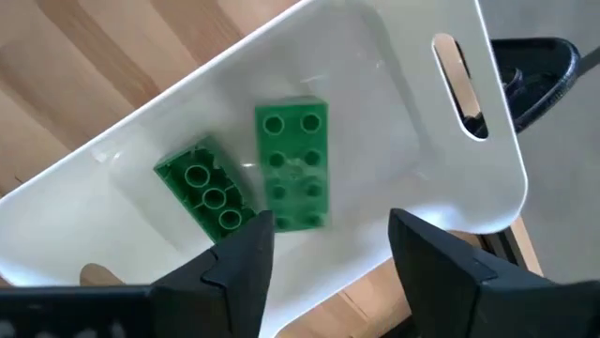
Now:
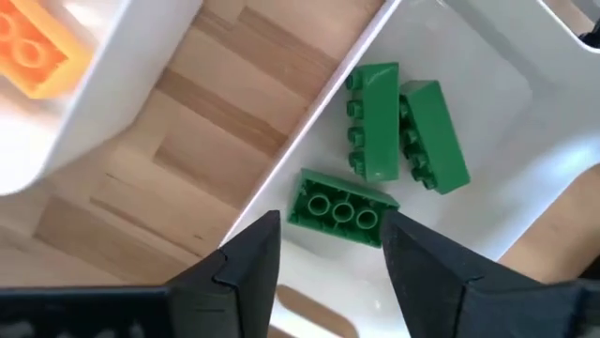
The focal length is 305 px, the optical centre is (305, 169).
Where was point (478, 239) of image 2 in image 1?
[327, 268]
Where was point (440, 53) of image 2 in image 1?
[352, 81]
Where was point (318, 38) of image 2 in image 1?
[237, 12]
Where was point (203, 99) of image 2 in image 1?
[77, 20]
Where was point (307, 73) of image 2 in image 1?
[214, 44]
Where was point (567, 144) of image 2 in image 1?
[426, 204]
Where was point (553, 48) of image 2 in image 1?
[441, 116]
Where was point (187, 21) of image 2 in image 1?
out of view
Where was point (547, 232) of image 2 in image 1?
[393, 275]
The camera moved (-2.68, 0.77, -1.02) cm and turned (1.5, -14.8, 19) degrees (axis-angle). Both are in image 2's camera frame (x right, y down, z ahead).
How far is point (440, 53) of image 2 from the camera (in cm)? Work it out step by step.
In image 1: (352, 81)
Lens distortion: small
With the camera's turn undone = (352, 81) rotated by (-1.5, 14.8, -19) degrees = (403, 60)
Disparity in x = 403 - 440 = -37 px
Pixels from centre = 403 - 305 = 98 px
Depth = (focal length * move right - pixels from centre * move ahead) / disparity = (305 * (-2.68) - 98 * (-1.02)) / (-37) = (-817.4 - (-99.96)) / (-37) = -717.44 / (-37) = 19.4 cm
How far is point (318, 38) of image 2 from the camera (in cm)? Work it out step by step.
In image 1: (237, 12)
Lens distortion: small
With the camera's turn undone = (237, 12) rotated by (-1.5, 14.8, -19) degrees = (273, 45)
Disparity in x = 273 - 318 = -45 px
Pixels from centre = 273 - 305 = -32 px
Depth = (focal length * move right - pixels from centre * move ahead) / disparity = (305 * (-2.68) - (-32) * (-1.02)) / (-45) = (-817.4 - 32.64) / (-45) = -850.04 / (-45) = 18.9 cm
